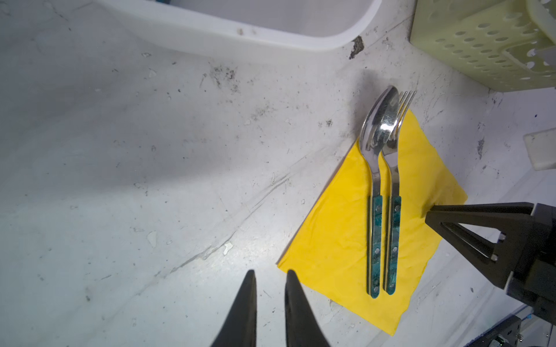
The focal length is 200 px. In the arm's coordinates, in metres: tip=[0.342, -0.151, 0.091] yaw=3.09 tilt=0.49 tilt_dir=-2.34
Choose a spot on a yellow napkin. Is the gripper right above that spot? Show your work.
Yellow napkin: at (325, 254)
Going straight down, the gripper lands at: (241, 226)
Gap right in the image: about 0.084 m
Gap up in the image: about -0.039 m
Image right, in the arm's axes = (cos(yaw), sin(yaw)) = (cos(3.09), sin(3.09)) = (-0.999, 0.052)
Image up, in the arm's axes = (-sin(yaw), cos(yaw)) = (-0.052, -0.999)
Move = gap right * image right + gap up * image up = 0.084 * (-0.999, 0.052) + (-0.039) * (-0.052, -0.999) = (-0.082, 0.043) m
Goal = tip + move = (0.342, -0.151) + (-0.082, 0.043) = (0.260, -0.108) m
Distance to move = sqrt((-0.082)^2 + 0.043^2) = 0.093 m
Lined up (within 0.02 m)? 0.093 >= 0.02, so no
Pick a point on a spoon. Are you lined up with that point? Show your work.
Spoon: at (379, 124)
Going straight down, the gripper lands at: (241, 226)
Gap right in the image: about 0.121 m
Gap up in the image: about 0.080 m
Image right, in the arm's axes = (cos(yaw), sin(yaw)) = (cos(3.09), sin(3.09)) = (-0.999, 0.052)
Image up, in the arm's axes = (-sin(yaw), cos(yaw)) = (-0.052, -0.999)
Move = gap right * image right + gap up * image up = 0.121 * (-0.999, 0.052) + 0.080 * (-0.052, -0.999) = (-0.125, -0.074) m
Goal = tip + move = (0.342, -0.151) + (-0.125, -0.074) = (0.217, -0.225) m
Distance to move = sqrt((-0.125)^2 + (-0.074)^2) = 0.145 m
Lined up (within 0.02 m)? 0.145 >= 0.02, so no
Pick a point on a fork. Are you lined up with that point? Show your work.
Fork: at (406, 97)
Going straight down, the gripper lands at: (241, 226)
Gap right in the image: about 0.177 m
Gap up in the image: about 0.112 m
Image right, in the arm's axes = (cos(yaw), sin(yaw)) = (cos(3.09), sin(3.09)) = (-0.999, 0.052)
Image up, in the arm's axes = (-sin(yaw), cos(yaw)) = (-0.052, -0.999)
Move = gap right * image right + gap up * image up = 0.177 * (-0.999, 0.052) + 0.112 * (-0.052, -0.999) = (-0.183, -0.103) m
Goal = tip + move = (0.342, -0.151) + (-0.183, -0.103) = (0.159, -0.254) m
Distance to move = sqrt((-0.183)^2 + (-0.103)^2) = 0.210 m
Lined up (within 0.02 m)? 0.210 >= 0.02, so no
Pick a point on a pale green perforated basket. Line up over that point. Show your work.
Pale green perforated basket: at (487, 38)
Going straight down, the gripper lands at: (241, 226)
Gap right in the image: about 0.203 m
Gap up in the image: about 0.148 m
Image right, in the arm's axes = (cos(yaw), sin(yaw)) = (cos(3.09), sin(3.09)) = (-0.999, 0.052)
Image up, in the arm's axes = (-sin(yaw), cos(yaw)) = (-0.052, -0.999)
Move = gap right * image right + gap up * image up = 0.203 * (-0.999, 0.052) + 0.148 * (-0.052, -0.999) = (-0.210, -0.137) m
Goal = tip + move = (0.342, -0.151) + (-0.210, -0.137) = (0.132, -0.288) m
Distance to move = sqrt((-0.210)^2 + (-0.137)^2) = 0.251 m
Lined up to begin with (within 0.02 m)? 0.251 >= 0.02, so no
